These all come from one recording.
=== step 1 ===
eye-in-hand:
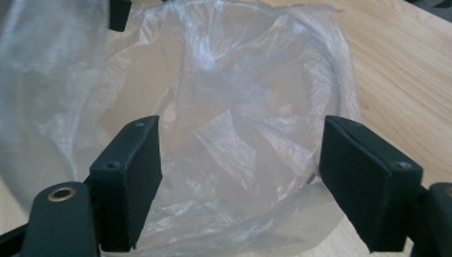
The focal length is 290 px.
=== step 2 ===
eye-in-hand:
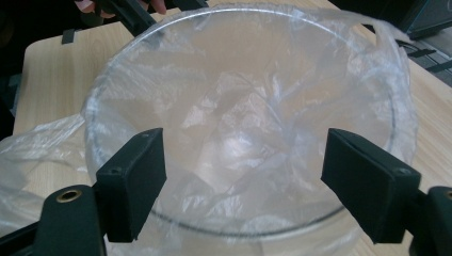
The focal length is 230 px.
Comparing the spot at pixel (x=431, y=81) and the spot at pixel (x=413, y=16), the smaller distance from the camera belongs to the spot at pixel (x=431, y=81).
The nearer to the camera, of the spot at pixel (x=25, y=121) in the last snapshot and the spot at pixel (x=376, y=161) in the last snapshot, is the spot at pixel (x=376, y=161) in the last snapshot.
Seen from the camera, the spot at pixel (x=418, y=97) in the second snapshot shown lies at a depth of 32.7 centimeters.
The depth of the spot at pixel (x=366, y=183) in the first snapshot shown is 7.9 centimeters.
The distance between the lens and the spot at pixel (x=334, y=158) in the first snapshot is 9.6 centimeters.
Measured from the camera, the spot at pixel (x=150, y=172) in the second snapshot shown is 8.2 centimeters away.
